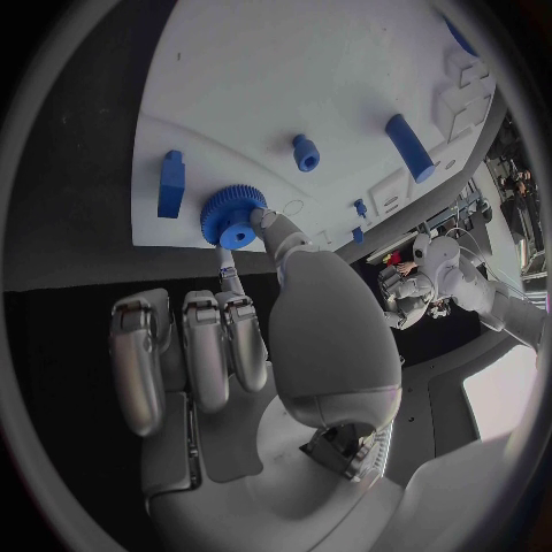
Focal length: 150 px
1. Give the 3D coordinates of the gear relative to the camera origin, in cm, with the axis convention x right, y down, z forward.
(-3.1, -3.8, 11.9)
